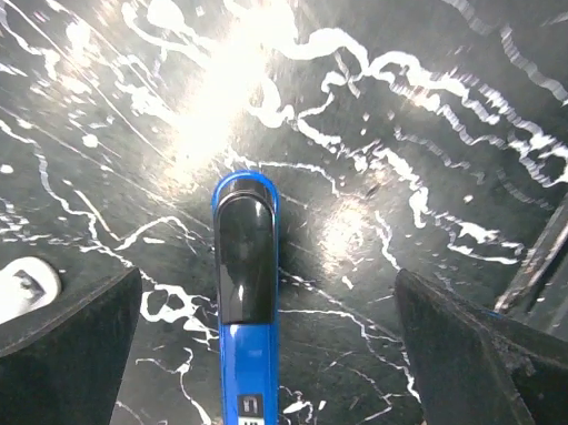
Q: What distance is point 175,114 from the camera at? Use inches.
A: 9.5 inches.
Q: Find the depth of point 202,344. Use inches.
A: 9.9 inches.
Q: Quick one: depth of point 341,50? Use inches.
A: 9.7 inches.
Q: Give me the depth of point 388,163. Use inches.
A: 10.0 inches.
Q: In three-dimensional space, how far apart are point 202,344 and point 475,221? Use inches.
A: 7.0 inches.
